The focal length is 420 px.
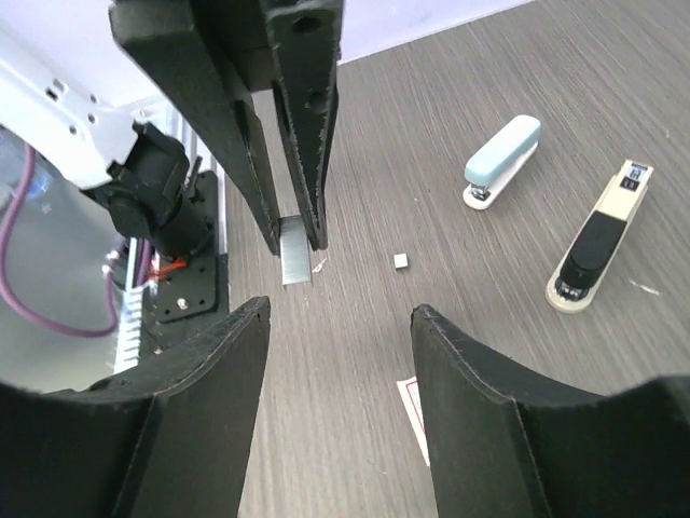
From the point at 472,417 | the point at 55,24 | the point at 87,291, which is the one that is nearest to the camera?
the point at 472,417

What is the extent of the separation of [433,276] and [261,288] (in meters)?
0.177

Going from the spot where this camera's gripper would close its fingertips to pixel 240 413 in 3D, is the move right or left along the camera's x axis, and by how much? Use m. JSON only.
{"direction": "left", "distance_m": 0.025}

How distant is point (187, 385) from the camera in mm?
75

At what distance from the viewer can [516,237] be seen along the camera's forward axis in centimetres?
40.0

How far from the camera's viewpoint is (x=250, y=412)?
12.1cm

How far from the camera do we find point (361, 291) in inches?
16.17

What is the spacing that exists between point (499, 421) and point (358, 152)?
464 millimetres

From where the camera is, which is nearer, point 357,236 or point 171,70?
point 171,70

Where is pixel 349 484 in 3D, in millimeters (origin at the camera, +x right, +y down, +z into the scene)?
(2, 177, 330)

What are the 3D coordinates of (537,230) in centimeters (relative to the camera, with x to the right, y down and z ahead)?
(18.1, -2.7, 39.9)

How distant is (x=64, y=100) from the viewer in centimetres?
31.6

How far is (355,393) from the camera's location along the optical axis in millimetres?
364

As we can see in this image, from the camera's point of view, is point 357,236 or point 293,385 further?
point 357,236

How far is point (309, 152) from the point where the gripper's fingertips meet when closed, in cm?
6.1

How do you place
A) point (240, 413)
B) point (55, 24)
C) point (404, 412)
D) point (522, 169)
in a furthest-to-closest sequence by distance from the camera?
1. point (55, 24)
2. point (522, 169)
3. point (404, 412)
4. point (240, 413)

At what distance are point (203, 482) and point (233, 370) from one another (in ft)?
0.087

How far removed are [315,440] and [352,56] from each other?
20.00 inches

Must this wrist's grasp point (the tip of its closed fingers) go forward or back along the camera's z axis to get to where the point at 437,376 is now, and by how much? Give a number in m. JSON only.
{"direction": "back", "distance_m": 0.044}

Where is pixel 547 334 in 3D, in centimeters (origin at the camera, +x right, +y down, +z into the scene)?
(16.7, 6.3, 35.1)

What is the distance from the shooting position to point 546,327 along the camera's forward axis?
0.353 m

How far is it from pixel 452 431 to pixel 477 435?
0.70 inches

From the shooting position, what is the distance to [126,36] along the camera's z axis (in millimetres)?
109

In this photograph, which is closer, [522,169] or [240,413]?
[240,413]

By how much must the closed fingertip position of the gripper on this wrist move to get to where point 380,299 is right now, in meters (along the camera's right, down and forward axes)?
(0.034, 0.021, 0.253)

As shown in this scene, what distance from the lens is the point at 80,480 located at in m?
0.050

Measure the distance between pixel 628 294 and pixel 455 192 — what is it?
181 mm
